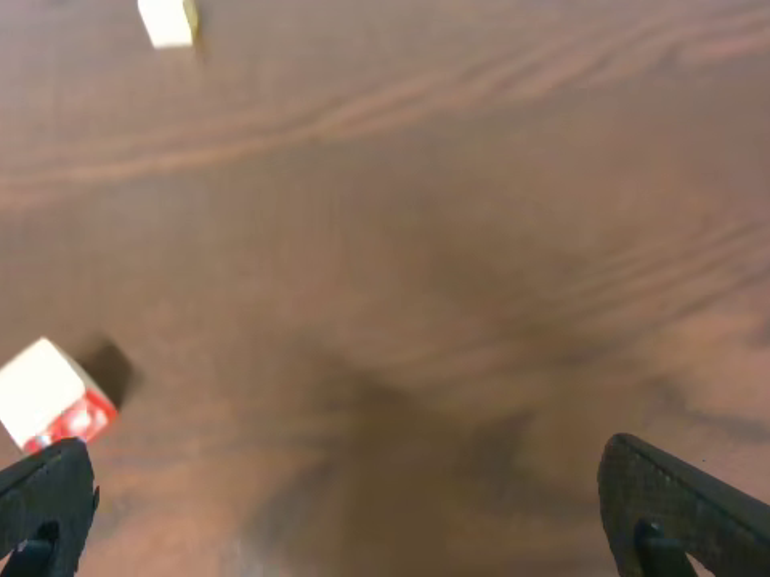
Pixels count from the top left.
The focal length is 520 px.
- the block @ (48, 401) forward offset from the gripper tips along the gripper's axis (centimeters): 8.8
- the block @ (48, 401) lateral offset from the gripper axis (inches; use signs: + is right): -4.4
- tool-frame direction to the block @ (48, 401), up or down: down
